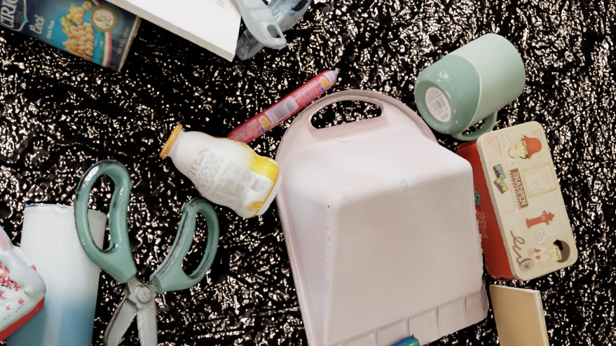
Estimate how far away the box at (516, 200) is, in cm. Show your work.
Edges: (499, 129), (537, 277)
Actual span: about 17.6 cm
Apparent span = sqrt((537 - 499)^2 + (277 - 129)^2) = 153 px
Focal length: about 640 px
Distance from the camera = focal length * actual span / apparent span = 640 * 17.6 / 153 = 73.6 cm
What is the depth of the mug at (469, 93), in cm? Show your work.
Edges: (423, 120), (521, 59)
Actual span: about 13.2 cm
Apparent span = sqrt((521 - 423)^2 + (120 - 59)^2) = 115 px
Distance from the camera = focal length * actual span / apparent span = 640 * 13.2 / 115 = 73.5 cm
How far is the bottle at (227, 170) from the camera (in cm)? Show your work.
Edges: (166, 141), (275, 196)
Actual span: about 11.5 cm
Apparent span = sqrt((275 - 166)^2 + (196 - 141)^2) = 122 px
Distance from the camera = focal length * actual span / apparent span = 640 * 11.5 / 122 = 60.3 cm
